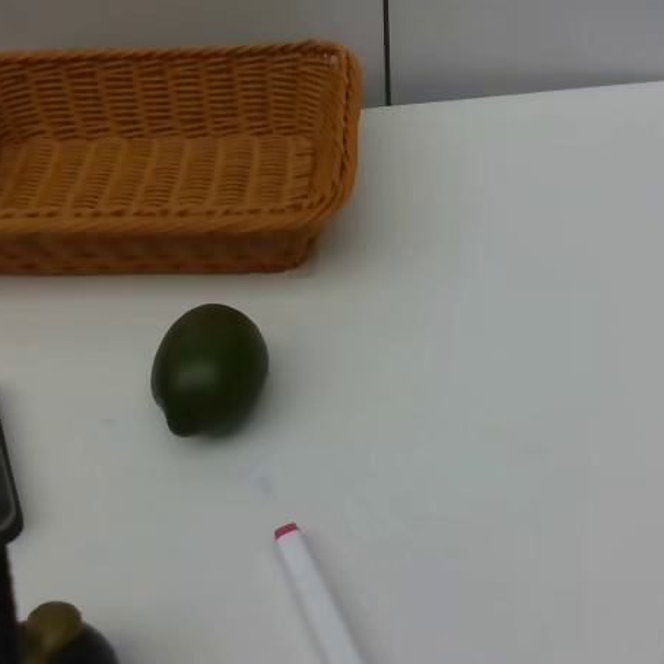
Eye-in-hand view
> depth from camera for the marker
14.9 inches
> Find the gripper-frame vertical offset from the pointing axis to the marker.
down 7.2 inches
